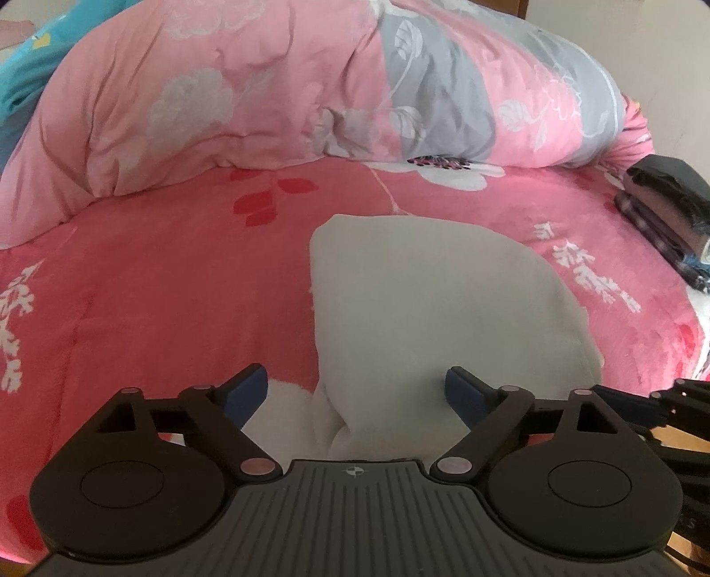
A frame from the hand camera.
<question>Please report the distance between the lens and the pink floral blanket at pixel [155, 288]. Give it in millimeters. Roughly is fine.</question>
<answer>235 millimeters</answer>
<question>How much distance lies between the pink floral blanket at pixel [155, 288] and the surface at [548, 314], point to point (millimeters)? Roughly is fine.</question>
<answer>290 millimeters</answer>
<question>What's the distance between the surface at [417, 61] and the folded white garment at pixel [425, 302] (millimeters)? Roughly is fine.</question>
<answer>314 millimeters</answer>
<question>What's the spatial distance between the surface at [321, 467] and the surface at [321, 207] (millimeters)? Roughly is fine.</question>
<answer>315 millimeters</answer>
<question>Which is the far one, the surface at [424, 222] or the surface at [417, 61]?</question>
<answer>The surface at [417, 61]</answer>
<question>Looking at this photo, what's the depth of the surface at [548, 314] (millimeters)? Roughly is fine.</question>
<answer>189 millimeters</answer>
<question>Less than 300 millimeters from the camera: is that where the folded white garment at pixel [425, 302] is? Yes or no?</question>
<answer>Yes</answer>
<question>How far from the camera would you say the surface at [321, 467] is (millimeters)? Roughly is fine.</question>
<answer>63 millimeters</answer>
